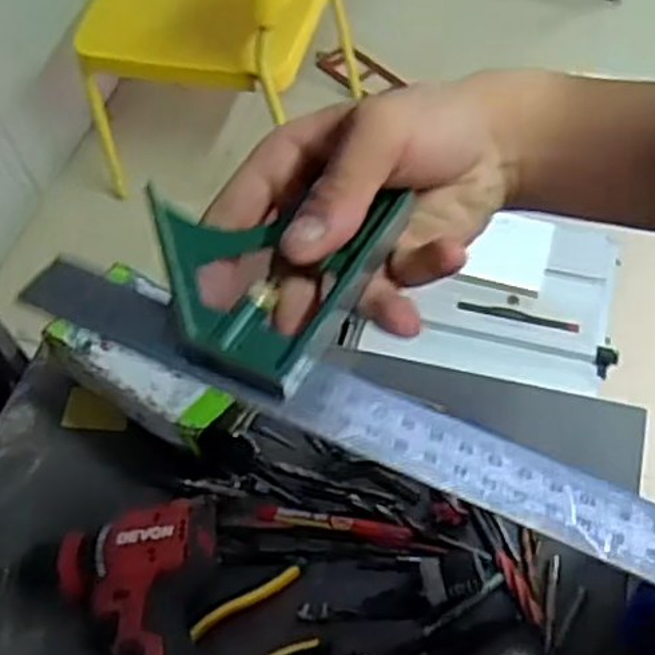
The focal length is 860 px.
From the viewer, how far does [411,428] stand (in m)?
0.281

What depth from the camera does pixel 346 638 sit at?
0.688m

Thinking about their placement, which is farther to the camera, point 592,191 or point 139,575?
point 139,575

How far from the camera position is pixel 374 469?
2.456 ft

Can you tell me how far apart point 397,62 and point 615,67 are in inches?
29.57

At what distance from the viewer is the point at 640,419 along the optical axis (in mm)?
754

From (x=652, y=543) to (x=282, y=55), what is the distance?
4.323 feet

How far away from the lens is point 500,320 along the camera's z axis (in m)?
1.333

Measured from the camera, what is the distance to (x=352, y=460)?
2.441 ft

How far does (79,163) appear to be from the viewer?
1.890m

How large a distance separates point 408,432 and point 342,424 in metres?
0.021

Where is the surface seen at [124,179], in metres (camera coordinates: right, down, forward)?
(-0.431, -0.320, 1.885)

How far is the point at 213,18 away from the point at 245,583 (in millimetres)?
1402

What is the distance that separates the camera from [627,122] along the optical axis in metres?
0.370

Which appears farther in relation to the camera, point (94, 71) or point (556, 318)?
point (94, 71)

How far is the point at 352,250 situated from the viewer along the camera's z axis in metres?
0.323

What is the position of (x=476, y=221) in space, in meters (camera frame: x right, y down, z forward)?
(0.064, -0.046, 0.362)

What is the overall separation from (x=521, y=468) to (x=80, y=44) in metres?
1.470

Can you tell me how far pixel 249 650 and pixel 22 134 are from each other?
1379 millimetres

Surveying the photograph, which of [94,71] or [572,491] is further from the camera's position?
[94,71]

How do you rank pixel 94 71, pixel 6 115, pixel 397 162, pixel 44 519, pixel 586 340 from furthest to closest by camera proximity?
pixel 6 115, pixel 94 71, pixel 586 340, pixel 44 519, pixel 397 162

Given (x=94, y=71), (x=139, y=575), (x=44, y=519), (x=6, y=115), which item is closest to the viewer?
(x=139, y=575)

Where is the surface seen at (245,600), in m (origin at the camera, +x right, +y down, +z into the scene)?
(-0.062, 0.212, 0.709)
